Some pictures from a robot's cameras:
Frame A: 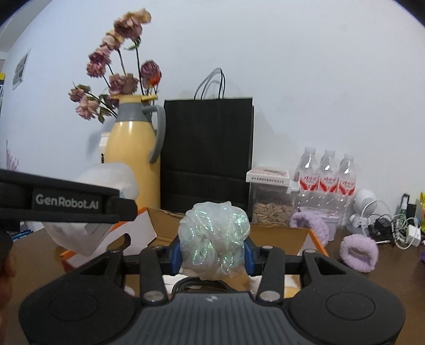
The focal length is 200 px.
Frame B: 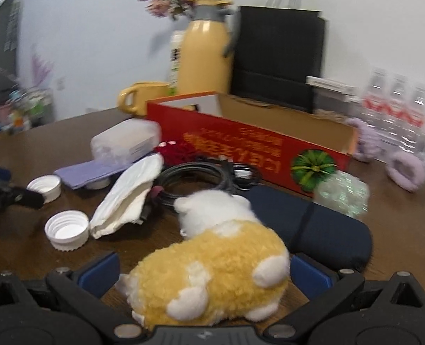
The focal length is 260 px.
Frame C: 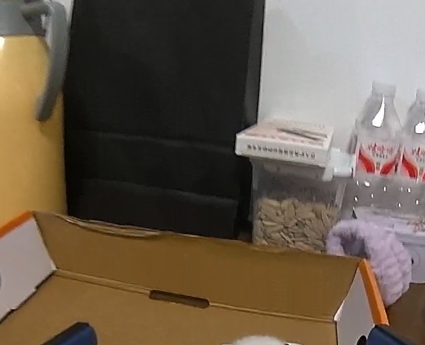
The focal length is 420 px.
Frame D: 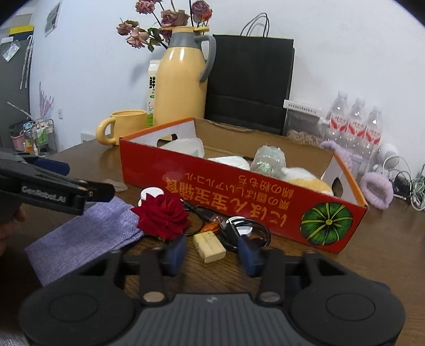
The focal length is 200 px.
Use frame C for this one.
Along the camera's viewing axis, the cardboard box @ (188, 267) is 14.9 inches out.
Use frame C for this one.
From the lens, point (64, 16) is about 15.1 inches away.
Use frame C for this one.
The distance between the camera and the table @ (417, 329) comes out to 14.0 inches.
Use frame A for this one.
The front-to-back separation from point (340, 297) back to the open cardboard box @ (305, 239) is 11.2 inches.
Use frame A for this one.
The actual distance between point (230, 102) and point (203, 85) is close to 7.0 inches.
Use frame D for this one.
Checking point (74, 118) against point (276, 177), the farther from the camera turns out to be point (74, 118).
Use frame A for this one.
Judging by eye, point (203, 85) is 22.3 inches from the camera.
